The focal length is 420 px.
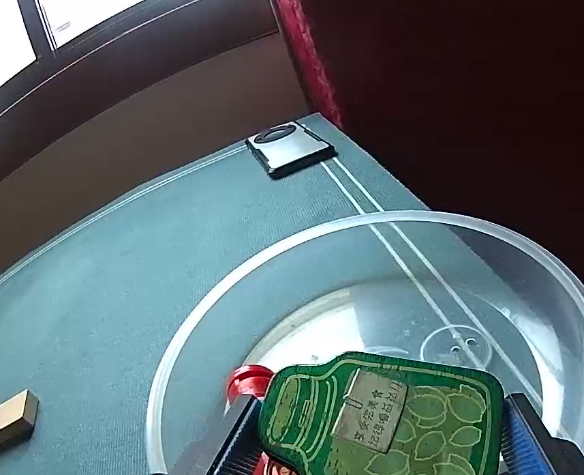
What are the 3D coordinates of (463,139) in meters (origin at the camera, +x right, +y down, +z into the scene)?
(0.237, -0.145, 0.552)

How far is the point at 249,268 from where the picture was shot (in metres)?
0.27

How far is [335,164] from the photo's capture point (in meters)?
0.44

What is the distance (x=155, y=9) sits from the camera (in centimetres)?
67.6

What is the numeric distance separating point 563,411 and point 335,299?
15.5 cm

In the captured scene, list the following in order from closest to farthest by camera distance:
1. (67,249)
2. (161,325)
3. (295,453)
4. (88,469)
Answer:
1. (295,453)
2. (88,469)
3. (161,325)
4. (67,249)

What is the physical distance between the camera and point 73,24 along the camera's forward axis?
0.73 metres

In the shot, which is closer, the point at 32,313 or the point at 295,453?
the point at 295,453

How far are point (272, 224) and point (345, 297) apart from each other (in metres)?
0.13

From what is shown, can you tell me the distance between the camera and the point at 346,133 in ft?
1.76

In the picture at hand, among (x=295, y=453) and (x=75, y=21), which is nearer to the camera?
(x=295, y=453)

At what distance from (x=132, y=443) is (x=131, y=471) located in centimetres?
2.0

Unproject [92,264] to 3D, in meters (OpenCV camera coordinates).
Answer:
(-0.234, 0.024, 0.450)

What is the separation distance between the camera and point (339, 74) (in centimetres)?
49.9

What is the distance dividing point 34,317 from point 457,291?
0.44 metres

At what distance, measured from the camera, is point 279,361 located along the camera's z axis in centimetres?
23.9

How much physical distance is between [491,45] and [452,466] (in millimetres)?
575

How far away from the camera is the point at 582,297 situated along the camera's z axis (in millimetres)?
156

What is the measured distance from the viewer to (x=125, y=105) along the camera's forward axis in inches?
27.60

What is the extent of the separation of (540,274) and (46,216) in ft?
2.78

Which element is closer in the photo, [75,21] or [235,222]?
[235,222]

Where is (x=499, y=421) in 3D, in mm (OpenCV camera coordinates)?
(51, 46, 88)

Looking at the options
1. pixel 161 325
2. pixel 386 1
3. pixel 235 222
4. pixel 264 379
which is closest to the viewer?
pixel 264 379
